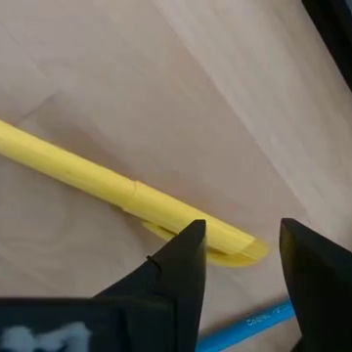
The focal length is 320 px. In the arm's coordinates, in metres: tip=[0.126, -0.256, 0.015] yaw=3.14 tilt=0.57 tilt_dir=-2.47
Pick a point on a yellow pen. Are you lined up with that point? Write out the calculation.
Yellow pen: pixel (65, 167)
Going straight down, the gripper lands at: (218, 222)
Gap right in the image ≈ -0.056 m
Gap up in the image ≈ 0.022 m
Image right, in the arm's axes = (cos(yaw), sin(yaw)) = (cos(3.14), sin(3.14)) = (-1.000, 0.002)
Image up, in the arm's axes = (-sin(yaw), cos(yaw)) = (-0.002, -1.000)
Move = gap right · image right + gap up · image up = -0.056 · (-1.000, 0.002) + 0.022 · (-0.002, -1.000) = (0.056, -0.022) m
Goal = tip + move = (0.126, -0.256) + (0.056, -0.022) = (0.182, -0.278) m
Length of the move = √(0.056² + (-0.022)²) = 0.060 m
Lined up (within 0.02 m)? 0.060 ≥ 0.02, so no
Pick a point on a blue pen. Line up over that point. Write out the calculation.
Blue pen: pixel (246, 321)
Going straight down, the gripper lands at: (218, 222)
Gap right in the image ≈ 0.019 m
Gap up in the image ≈ -0.048 m
Image right, in the arm's axes = (cos(yaw), sin(yaw)) = (cos(3.14), sin(3.14)) = (-1.000, 0.002)
Image up, in the arm's axes = (-sin(yaw), cos(yaw)) = (-0.002, -1.000)
Move = gap right · image right + gap up · image up = 0.019 · (-1.000, 0.002) + (-0.048) · (-0.002, -1.000) = (-0.019, 0.048) m
Goal = tip + move = (0.126, -0.256) + (-0.019, 0.048) = (0.107, -0.208) m
Length of the move = √((-0.019)² + 0.048²) = 0.052 m
Already lined up (within 0.02 m)? 0.052 ≥ 0.02, so no
